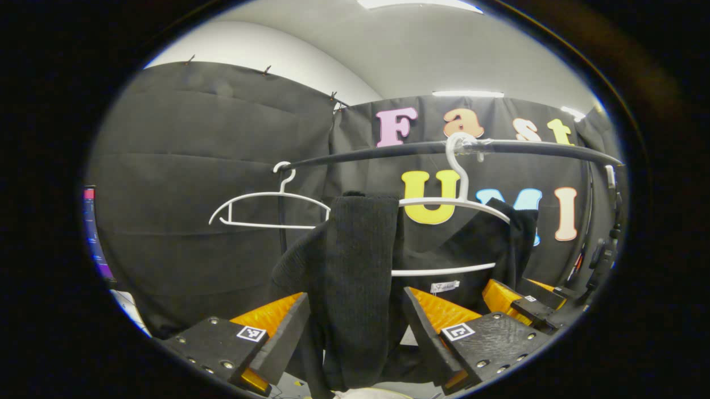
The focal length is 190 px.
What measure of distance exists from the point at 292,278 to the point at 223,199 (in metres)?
0.810

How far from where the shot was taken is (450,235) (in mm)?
746

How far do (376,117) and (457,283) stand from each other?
1229 mm

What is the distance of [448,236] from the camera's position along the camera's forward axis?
75.2 centimetres

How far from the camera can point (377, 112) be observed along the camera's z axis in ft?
3.788

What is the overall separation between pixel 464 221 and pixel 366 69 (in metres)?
2.710

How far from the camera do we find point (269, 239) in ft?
2.938

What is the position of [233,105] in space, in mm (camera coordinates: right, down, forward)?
(-702, -624, 738)

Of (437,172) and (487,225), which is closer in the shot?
(487,225)

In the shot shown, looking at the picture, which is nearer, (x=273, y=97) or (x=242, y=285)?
(x=242, y=285)

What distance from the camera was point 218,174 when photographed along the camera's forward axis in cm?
69.6

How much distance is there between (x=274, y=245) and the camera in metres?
0.911

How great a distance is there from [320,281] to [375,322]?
7.0cm

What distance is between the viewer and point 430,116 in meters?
0.917

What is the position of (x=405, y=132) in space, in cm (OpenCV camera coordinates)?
(31.2, -46.6, 101.5)

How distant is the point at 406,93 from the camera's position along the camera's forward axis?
249.9cm

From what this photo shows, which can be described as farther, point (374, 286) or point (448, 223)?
point (448, 223)

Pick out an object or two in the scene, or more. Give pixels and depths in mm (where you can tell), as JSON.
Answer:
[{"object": "small white label", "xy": [445, 287], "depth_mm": 217}, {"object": "white hanger", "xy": [462, 202]}]
